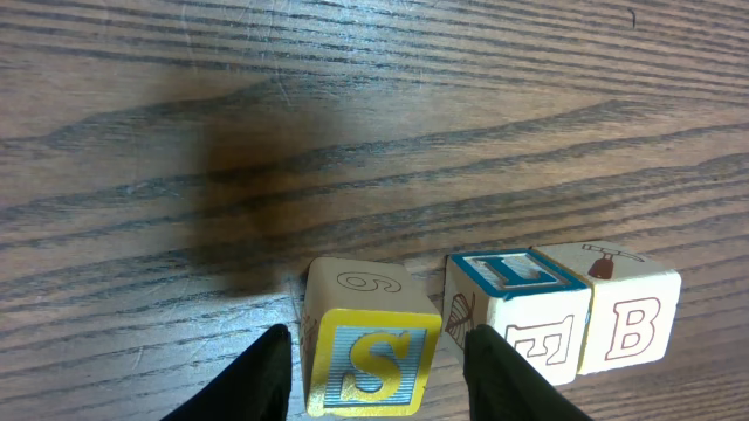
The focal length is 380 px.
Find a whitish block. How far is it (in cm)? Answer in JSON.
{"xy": [636, 284], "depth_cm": 10.5}
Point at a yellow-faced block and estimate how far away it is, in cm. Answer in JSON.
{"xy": [372, 321], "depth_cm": 8.6}
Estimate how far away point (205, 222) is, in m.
0.10
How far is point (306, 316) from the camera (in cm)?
10.2
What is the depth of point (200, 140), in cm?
9.6
